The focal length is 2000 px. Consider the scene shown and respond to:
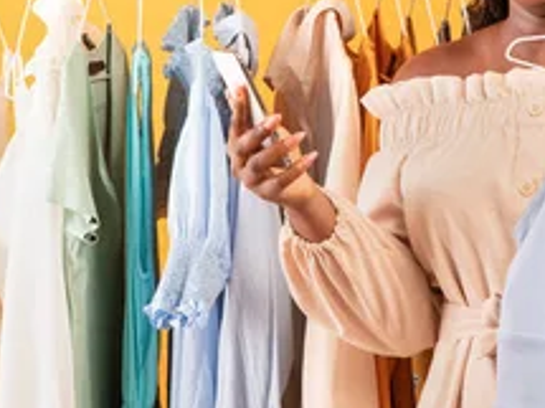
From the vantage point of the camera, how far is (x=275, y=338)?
2942mm

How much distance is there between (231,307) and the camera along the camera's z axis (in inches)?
115

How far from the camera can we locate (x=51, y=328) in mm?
2914

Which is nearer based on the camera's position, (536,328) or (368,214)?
(536,328)

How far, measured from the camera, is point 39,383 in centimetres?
292

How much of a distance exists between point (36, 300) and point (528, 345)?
0.92 meters

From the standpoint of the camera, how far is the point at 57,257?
293 cm

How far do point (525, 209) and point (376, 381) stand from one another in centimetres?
54

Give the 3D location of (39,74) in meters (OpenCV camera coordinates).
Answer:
(-0.34, -0.19, 2.96)

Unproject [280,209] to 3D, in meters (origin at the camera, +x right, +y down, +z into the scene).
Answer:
(0.01, 0.01, 2.97)

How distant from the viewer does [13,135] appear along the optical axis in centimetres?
306

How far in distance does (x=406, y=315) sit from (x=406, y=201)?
15 cm

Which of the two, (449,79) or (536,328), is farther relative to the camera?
(449,79)

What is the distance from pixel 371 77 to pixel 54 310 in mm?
587

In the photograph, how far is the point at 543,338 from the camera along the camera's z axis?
7.35 ft

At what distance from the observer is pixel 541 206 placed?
7.47 feet

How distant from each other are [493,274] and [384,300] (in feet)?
0.51

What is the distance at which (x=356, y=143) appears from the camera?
2.94 metres

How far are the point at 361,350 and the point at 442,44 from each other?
1.49ft

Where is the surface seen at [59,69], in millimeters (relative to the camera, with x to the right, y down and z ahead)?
(-311, -197, 2961)
